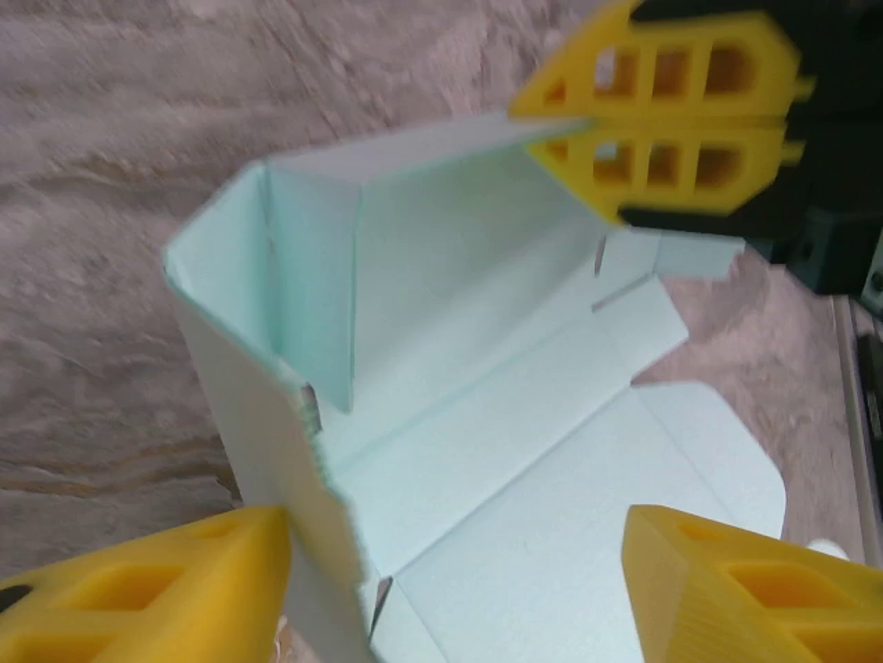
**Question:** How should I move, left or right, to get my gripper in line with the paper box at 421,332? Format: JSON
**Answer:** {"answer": "left"}

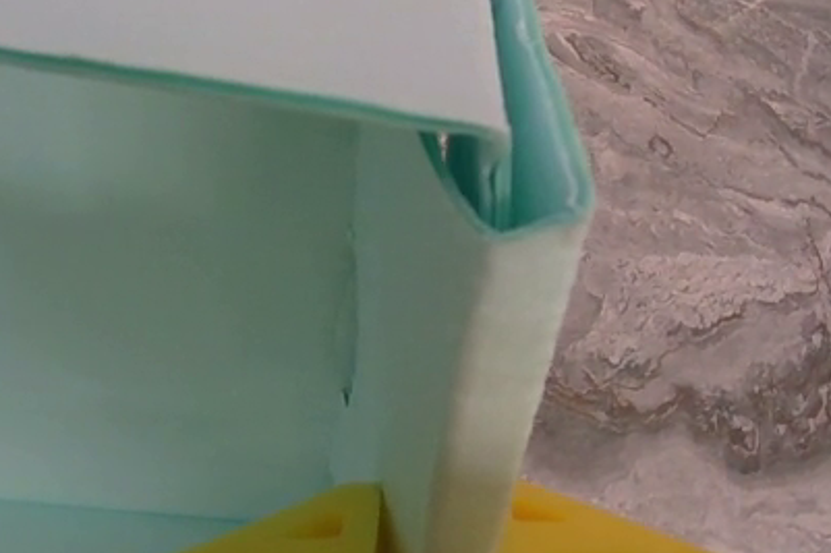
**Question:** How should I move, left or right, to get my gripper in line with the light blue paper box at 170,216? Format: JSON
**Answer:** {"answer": "left"}

